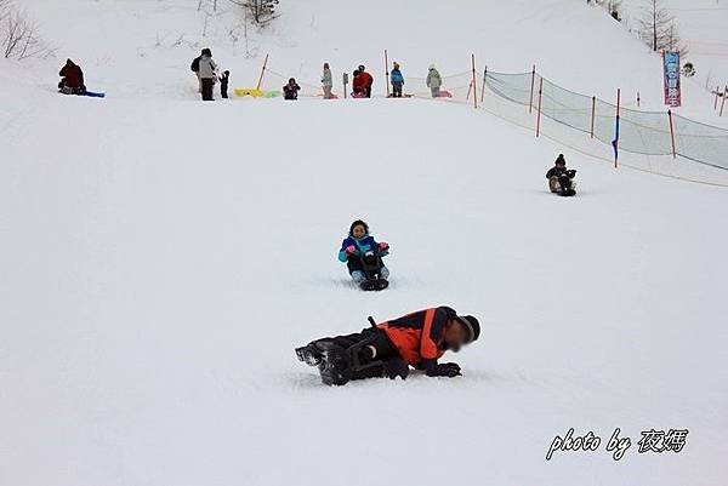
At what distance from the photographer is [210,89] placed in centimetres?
2389

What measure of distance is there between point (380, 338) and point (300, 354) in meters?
0.57

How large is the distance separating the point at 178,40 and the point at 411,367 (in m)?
26.2

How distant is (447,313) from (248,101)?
18186 millimetres

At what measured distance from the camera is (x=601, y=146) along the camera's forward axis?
77.0 ft

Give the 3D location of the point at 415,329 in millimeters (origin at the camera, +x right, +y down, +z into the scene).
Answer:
(364, 609, 6078)

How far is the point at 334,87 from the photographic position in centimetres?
3159

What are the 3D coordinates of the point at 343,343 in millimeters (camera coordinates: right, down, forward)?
(-138, 694, 5930)

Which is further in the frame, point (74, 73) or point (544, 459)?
point (74, 73)

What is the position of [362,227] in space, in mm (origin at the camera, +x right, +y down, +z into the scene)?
(-21, -179, 9781)

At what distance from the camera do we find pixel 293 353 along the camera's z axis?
7012 mm

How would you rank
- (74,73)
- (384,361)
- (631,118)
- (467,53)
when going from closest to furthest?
(384,361) → (74,73) → (631,118) → (467,53)

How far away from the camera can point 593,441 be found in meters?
4.77

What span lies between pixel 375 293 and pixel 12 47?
694 inches

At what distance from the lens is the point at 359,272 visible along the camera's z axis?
975 cm

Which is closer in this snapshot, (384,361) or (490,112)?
(384,361)

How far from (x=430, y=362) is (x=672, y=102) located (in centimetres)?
2883

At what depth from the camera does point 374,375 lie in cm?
587

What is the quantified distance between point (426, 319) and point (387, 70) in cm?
2791

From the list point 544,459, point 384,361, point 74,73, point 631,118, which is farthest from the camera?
point 631,118

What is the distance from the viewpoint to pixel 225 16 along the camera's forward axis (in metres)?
34.4

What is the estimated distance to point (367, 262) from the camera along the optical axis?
32.0 feet

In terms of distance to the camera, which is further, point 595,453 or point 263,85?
point 263,85
